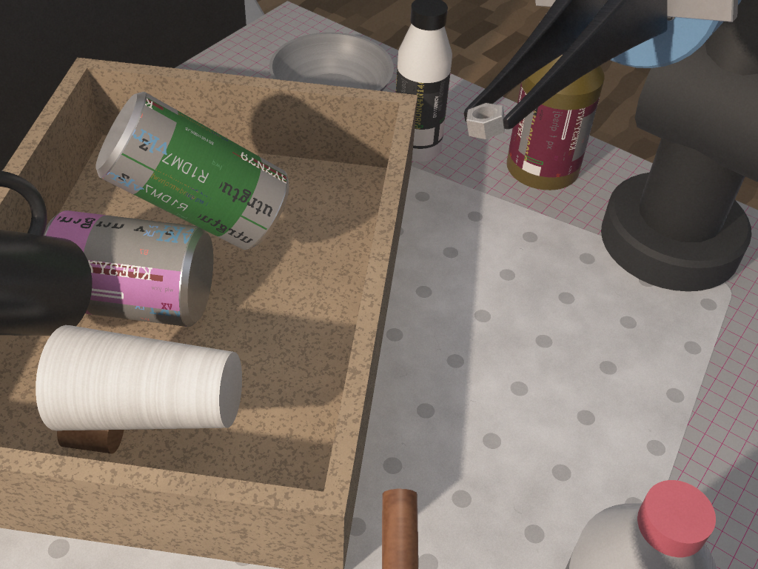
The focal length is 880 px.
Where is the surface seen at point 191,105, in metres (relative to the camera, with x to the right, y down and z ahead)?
(-0.165, -0.157, 0.777)

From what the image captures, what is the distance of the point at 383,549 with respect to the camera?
283 mm

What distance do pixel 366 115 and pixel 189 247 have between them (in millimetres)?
222

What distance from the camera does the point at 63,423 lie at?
0.53 m

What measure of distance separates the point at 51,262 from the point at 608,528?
1.229 ft

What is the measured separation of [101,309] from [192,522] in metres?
0.19

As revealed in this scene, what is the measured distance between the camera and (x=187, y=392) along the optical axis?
0.51 meters

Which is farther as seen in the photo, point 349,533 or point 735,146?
point 735,146

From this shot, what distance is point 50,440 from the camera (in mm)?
591

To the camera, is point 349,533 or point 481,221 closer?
point 349,533

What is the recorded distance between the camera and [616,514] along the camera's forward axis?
41.7 cm

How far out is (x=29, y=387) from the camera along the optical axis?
620 mm

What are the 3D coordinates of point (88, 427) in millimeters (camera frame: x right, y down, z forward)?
(-176, 87, 534)

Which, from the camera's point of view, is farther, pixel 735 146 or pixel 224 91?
pixel 224 91

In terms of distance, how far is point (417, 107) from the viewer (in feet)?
2.52

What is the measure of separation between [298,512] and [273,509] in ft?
0.05

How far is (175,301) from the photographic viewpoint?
24.24 inches
